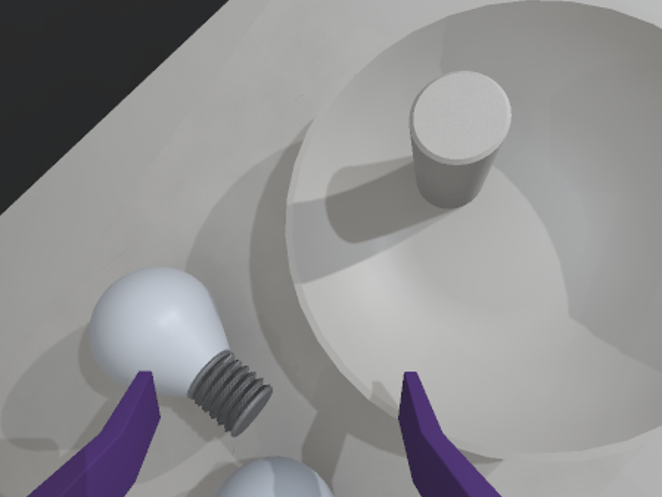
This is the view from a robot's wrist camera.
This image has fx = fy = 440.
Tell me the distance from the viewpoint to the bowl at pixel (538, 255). Approximately 7.4 inches.
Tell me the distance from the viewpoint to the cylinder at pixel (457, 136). Approximately 5.2 inches.
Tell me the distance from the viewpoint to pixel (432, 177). Approximately 6.0 inches.
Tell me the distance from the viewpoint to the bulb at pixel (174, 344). Approximately 6.8 inches.
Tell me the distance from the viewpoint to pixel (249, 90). Approximately 9.1 inches.
